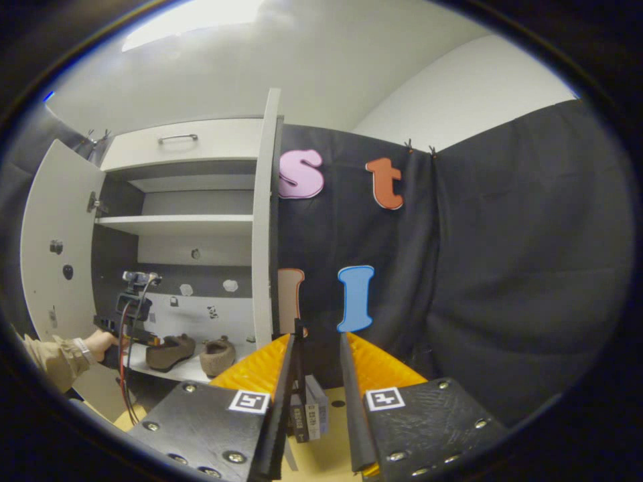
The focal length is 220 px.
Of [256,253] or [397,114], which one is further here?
[397,114]

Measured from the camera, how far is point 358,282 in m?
0.75

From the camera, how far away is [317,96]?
5.283 ft

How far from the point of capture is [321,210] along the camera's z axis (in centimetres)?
75.8

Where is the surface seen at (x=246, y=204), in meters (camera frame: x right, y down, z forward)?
(-0.254, -0.142, 0.688)

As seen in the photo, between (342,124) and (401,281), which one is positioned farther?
(342,124)

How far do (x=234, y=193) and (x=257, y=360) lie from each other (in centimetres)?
68.7

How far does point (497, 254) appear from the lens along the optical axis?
59.4cm

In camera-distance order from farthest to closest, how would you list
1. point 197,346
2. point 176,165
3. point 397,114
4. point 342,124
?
1. point 342,124
2. point 397,114
3. point 197,346
4. point 176,165

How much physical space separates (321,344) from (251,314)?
0.28 metres

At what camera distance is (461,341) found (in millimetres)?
631

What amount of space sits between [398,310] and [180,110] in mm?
2401

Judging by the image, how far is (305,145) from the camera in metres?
0.79

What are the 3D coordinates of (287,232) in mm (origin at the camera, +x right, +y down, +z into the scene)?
(-114, -32, 716)

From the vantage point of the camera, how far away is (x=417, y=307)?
81.3 centimetres

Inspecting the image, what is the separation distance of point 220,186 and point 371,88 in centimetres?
181.6

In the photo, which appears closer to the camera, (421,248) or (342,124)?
(421,248)

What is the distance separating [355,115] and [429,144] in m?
1.20

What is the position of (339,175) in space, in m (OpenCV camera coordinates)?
(0.070, -0.292, 0.803)

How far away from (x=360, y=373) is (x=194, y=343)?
72.2 centimetres

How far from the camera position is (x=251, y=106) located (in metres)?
1.54

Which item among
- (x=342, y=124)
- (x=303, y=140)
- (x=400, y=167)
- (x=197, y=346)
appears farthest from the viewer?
(x=342, y=124)

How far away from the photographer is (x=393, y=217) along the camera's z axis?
2.782ft
